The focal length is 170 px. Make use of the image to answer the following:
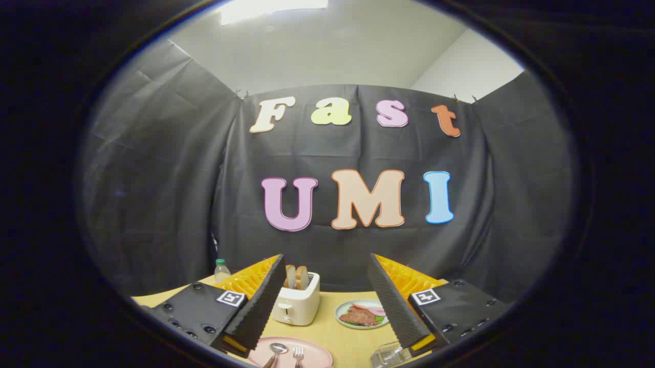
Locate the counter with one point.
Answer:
[332,327]

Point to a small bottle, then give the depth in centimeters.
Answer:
(221,271), 37.7 centimeters

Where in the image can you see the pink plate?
[312,352]

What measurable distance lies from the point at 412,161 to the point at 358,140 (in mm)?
305

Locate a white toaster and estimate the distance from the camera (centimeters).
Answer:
[297, 305], 33.6 centimeters

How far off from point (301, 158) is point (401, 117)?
63.8 cm

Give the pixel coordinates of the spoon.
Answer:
(276, 351)

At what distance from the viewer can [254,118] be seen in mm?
941

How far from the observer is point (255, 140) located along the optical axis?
90.2 centimetres

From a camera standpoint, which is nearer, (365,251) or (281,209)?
(365,251)

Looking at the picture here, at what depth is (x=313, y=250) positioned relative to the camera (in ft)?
2.434

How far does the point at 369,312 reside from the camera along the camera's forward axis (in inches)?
15.75

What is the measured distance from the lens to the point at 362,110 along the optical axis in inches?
34.01

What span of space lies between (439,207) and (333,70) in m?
1.646

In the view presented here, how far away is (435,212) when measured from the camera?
699 millimetres

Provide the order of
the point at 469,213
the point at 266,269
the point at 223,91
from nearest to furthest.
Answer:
the point at 266,269, the point at 469,213, the point at 223,91

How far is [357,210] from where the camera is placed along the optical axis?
2.478 ft

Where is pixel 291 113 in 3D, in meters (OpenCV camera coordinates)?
(-0.243, -0.542, 0.910)

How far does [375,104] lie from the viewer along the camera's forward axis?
2.834ft

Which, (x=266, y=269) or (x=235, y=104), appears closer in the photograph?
(x=266, y=269)

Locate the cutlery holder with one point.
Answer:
(387,353)

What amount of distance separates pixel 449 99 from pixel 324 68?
119.6cm

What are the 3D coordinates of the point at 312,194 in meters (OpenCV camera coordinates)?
(-0.091, 0.021, 0.795)
